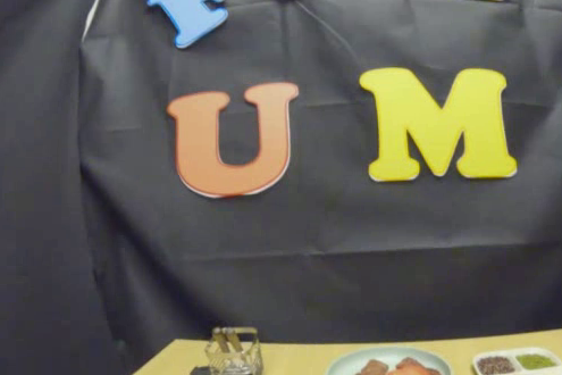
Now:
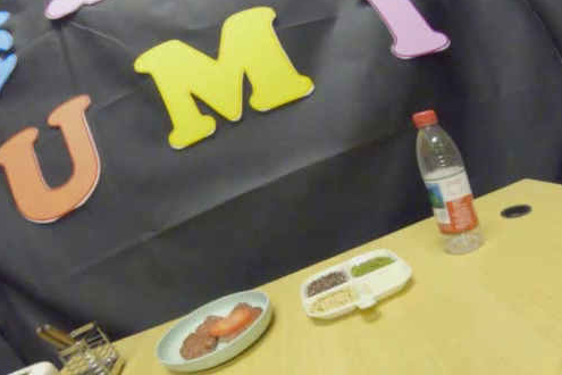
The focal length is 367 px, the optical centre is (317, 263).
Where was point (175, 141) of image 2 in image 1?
[375, 172]
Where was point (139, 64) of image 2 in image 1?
[364, 79]
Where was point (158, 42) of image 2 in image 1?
[389, 65]
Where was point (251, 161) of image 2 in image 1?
[436, 220]
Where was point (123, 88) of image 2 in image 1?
[338, 95]
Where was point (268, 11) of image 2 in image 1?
[501, 79]
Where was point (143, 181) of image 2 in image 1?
[326, 196]
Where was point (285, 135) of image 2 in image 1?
[475, 207]
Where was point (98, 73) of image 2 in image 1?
[316, 68]
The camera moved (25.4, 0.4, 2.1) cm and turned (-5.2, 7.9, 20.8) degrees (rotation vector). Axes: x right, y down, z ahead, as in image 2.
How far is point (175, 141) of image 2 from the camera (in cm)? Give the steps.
Match in image 1: (375, 172)
Lens distortion: too large to triangulate
Depth by eye ≈ 74.6 cm
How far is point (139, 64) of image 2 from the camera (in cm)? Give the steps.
Match in image 1: (364, 79)
Lens distortion: too large to triangulate
Depth by eye ≈ 67.7 cm
